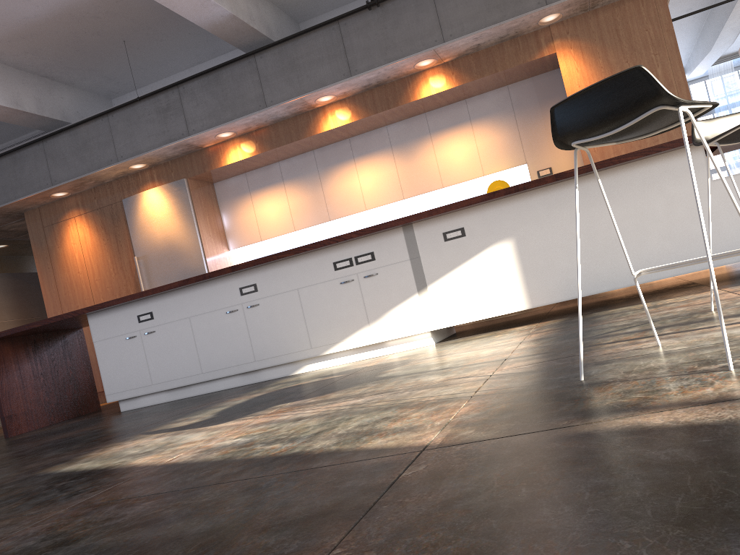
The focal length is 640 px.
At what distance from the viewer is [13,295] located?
369 inches

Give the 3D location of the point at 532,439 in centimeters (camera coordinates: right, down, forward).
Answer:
(29, 32, 138)

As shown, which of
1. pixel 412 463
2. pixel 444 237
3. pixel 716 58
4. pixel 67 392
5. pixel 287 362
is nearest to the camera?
pixel 412 463

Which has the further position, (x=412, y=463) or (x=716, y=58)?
(x=716, y=58)

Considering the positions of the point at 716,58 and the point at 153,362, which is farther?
the point at 716,58

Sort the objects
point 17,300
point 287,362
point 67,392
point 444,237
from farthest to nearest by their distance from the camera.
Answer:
1. point 17,300
2. point 67,392
3. point 287,362
4. point 444,237

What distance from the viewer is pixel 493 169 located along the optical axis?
7.18m

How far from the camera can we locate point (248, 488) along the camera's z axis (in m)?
1.56

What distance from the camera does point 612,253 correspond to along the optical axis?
4.33 meters

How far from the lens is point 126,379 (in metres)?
5.59

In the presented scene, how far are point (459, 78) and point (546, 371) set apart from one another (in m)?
5.10

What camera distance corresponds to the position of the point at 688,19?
11.0 meters

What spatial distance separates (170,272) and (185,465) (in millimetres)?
6115

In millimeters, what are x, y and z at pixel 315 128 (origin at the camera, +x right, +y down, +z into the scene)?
(-924, -1840, 7212)

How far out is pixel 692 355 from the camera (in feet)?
6.25

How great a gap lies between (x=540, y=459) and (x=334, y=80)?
599cm

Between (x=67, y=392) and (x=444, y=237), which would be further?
(x=67, y=392)

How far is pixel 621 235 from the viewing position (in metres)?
4.31

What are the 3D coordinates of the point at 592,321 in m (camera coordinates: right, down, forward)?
(1.11, 0.17, 3.63)

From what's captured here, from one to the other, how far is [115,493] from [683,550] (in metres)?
1.68

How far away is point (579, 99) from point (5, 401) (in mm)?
6024

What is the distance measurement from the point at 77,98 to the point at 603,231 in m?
6.89

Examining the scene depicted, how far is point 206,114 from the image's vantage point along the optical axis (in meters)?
7.06
